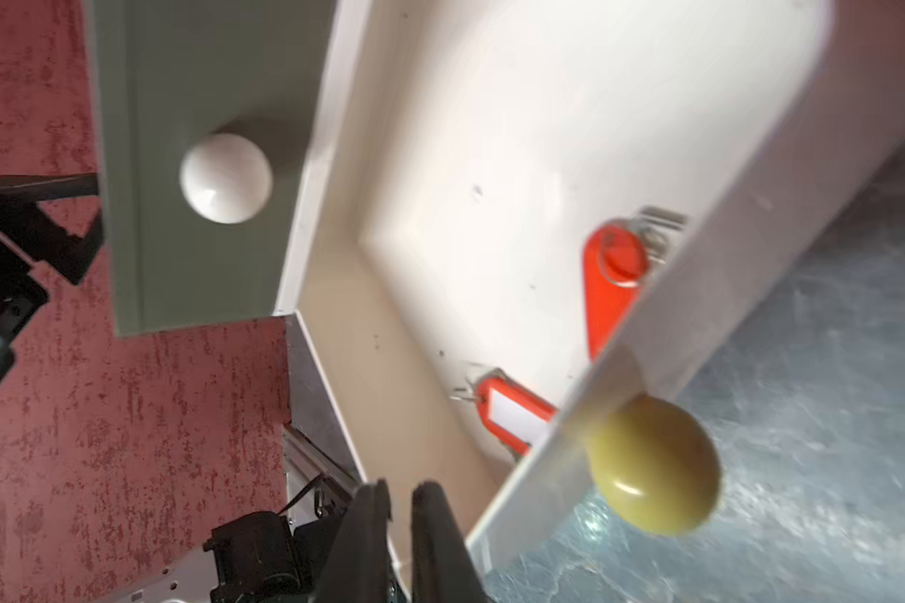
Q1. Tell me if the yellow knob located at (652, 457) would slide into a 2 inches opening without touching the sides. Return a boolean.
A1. True

